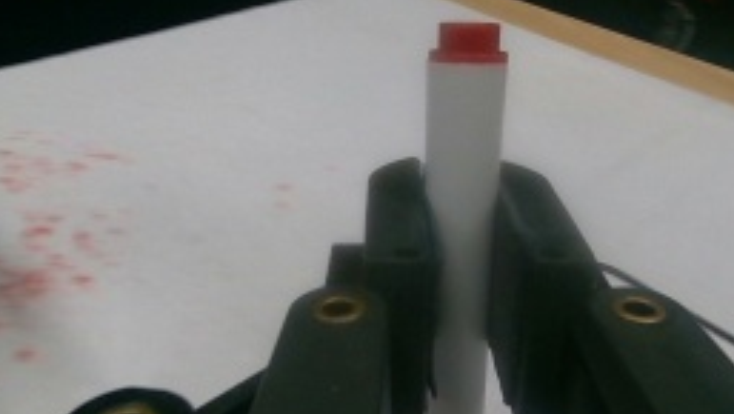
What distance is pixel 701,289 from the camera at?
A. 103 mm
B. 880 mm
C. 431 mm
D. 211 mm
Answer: D.
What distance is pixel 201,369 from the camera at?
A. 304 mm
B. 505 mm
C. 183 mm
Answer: C.
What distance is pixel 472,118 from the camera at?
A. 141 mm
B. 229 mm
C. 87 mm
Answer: C.
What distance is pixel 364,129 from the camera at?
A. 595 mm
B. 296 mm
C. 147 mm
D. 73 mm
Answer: B.
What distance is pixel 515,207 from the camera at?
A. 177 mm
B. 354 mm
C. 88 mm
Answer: C.
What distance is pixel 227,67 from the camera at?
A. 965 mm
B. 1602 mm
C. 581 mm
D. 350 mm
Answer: D.
